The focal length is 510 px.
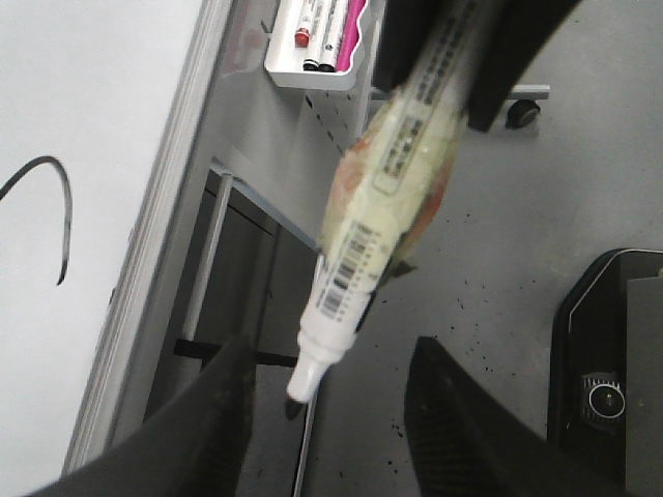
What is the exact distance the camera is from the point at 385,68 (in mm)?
107

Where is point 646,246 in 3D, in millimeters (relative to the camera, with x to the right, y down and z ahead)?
(586, 36, 961)

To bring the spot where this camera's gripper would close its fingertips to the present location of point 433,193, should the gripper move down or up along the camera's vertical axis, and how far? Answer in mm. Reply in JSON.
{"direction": "up", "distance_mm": 41}

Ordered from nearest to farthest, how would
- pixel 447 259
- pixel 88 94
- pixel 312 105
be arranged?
pixel 88 94 < pixel 312 105 < pixel 447 259

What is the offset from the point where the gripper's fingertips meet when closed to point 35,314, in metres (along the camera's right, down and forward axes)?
(-0.145, 0.009, 0.137)

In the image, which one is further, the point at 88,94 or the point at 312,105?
the point at 312,105

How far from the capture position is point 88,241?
0.892ft

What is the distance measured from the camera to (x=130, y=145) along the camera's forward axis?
11.41 inches

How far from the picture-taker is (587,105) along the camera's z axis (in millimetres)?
1083

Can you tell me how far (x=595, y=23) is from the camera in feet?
3.726

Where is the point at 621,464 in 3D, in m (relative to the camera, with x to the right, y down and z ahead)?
(0.415, 0.340, 0.740)

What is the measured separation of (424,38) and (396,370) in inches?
38.80

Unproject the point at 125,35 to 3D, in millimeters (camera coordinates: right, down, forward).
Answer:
(-117, -109, 293)

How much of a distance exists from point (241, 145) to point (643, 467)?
25.45 inches

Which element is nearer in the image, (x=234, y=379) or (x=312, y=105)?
(x=234, y=379)

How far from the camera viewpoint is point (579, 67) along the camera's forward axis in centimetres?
111.5

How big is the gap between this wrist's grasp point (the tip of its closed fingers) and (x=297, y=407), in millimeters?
23

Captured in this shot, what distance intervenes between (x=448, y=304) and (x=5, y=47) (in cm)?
91.3

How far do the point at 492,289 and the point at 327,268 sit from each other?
96.4 centimetres

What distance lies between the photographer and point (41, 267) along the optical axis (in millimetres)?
257

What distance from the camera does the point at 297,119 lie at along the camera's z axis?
1.797 ft

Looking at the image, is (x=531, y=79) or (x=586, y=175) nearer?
(x=586, y=175)

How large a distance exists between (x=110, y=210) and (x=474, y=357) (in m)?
0.855

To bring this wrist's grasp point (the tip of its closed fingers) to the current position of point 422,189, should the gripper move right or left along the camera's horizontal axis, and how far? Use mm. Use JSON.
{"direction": "right", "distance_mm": 20}

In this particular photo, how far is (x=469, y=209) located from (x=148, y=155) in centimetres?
88.8

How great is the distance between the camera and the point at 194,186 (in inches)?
13.45

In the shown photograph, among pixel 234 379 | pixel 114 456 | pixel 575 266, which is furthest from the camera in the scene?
pixel 575 266
